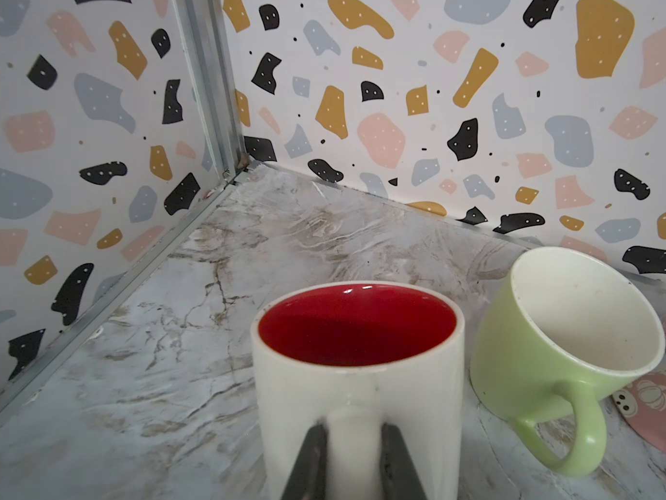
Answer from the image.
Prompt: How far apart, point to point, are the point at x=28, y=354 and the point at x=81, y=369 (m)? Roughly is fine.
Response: Approximately 0.09 meters.

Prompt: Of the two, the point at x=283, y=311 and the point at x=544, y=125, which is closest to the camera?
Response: The point at x=283, y=311.

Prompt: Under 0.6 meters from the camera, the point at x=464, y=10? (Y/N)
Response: Y.

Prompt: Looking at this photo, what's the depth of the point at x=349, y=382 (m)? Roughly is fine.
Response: Approximately 0.09 meters.

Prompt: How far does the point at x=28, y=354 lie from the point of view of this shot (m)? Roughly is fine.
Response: Approximately 0.30 meters.

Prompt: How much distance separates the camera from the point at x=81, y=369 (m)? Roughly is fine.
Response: Approximately 0.25 meters.

